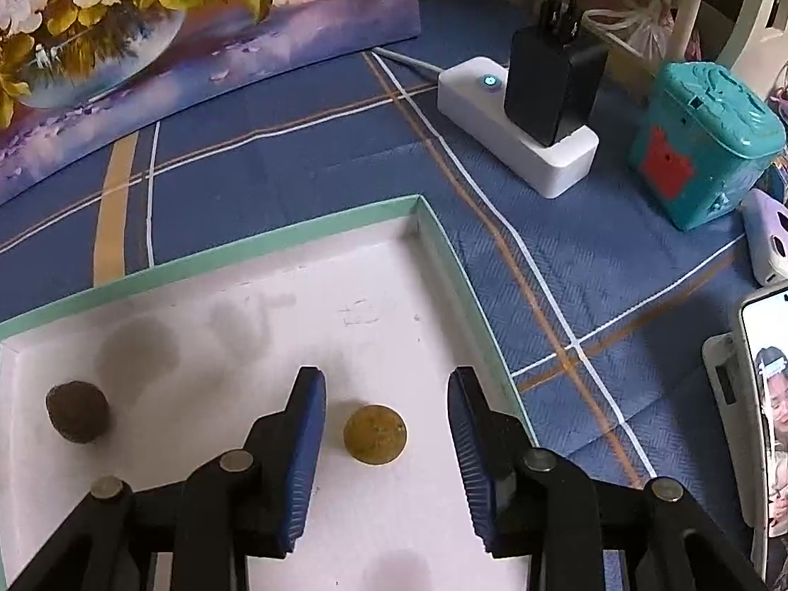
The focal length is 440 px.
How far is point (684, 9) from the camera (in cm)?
25.7
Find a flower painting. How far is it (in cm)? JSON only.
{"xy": [79, 28], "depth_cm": 24.6}
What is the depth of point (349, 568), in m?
0.152
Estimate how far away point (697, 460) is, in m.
0.159
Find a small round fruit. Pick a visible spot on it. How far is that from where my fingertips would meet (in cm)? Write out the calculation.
Where the fingertips would meet: pixel (386, 388), depth ≈ 12.9 cm
Small round fruit: pixel (375, 435), depth ≈ 16.3 cm
Forward = object depth − fingertip depth = 16.3 − 12.9 = 3.4 cm
Right of the fingertips ≈ -0.4 cm
Down from the fingertips ≈ 2.9 cm
Total distance = √(forward² + right² + down²) = √(3.4² + (-0.4)² + 2.9²) = 4.5 cm
